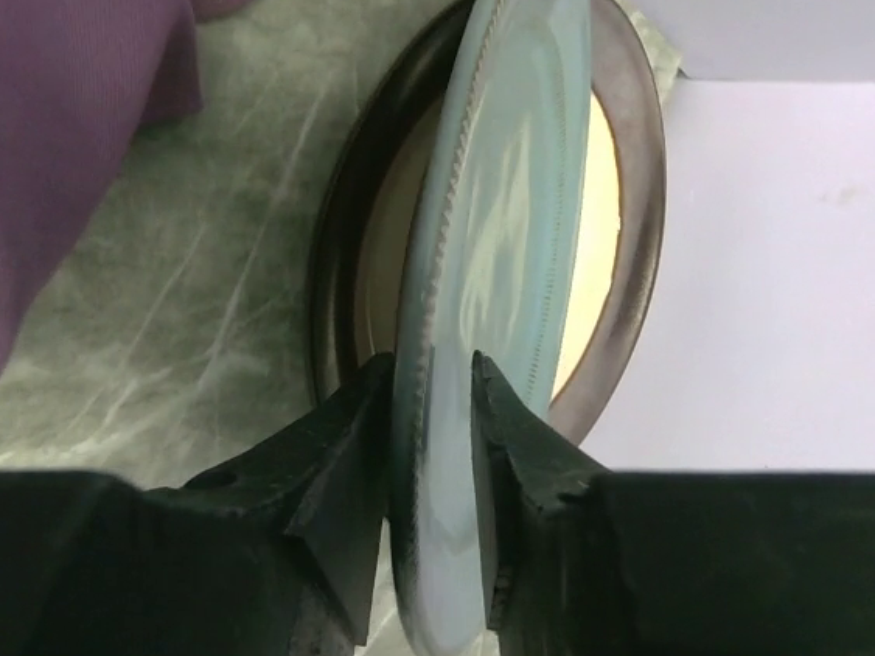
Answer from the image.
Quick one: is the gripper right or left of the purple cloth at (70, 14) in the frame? right
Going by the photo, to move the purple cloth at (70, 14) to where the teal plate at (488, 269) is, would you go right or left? right
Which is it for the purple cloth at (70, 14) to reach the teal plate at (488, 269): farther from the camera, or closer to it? farther
